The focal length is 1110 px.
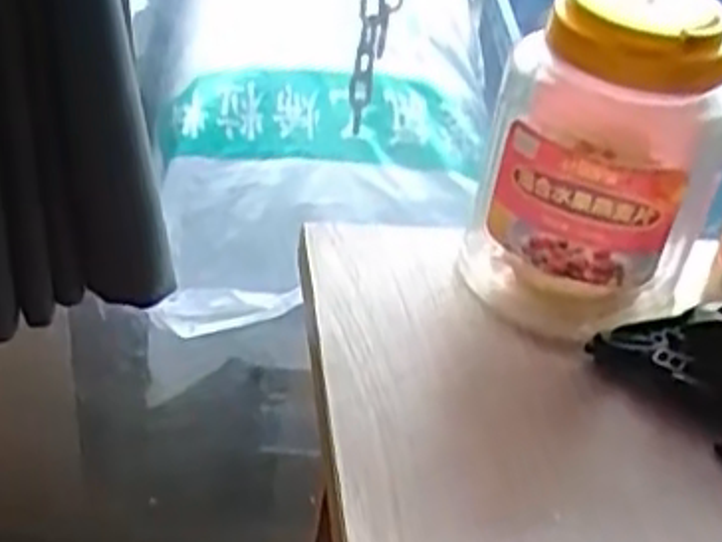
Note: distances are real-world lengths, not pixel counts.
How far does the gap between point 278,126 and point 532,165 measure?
708 mm

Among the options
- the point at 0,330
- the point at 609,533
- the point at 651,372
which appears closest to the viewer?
the point at 609,533

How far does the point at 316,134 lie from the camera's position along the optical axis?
1231 millimetres

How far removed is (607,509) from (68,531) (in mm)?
929

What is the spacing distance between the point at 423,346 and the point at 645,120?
170mm

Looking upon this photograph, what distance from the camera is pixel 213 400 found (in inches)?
46.71

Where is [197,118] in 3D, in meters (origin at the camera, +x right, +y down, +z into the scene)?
(-0.180, -0.167, 1.227)

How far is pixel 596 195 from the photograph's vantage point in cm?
54.5

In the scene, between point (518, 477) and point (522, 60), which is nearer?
point (518, 477)

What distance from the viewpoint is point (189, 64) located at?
149.2 cm

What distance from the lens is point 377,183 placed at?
1.113m

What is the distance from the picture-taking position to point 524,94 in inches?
22.94

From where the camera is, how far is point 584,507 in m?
0.504

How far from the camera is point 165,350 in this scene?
1112 millimetres

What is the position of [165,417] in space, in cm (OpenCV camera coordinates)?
(-21.3, 15.9, 119.5)

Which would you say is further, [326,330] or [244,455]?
[244,455]

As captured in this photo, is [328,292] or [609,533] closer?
[609,533]

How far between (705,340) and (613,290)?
0.052 m

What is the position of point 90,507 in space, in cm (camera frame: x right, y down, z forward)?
(-31.7, 27.6, 127.3)

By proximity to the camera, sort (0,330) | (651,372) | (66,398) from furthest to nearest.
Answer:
(66,398) → (0,330) → (651,372)

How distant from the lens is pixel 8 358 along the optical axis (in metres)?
1.087

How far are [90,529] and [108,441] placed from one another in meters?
0.146

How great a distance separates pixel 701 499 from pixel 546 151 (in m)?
0.178
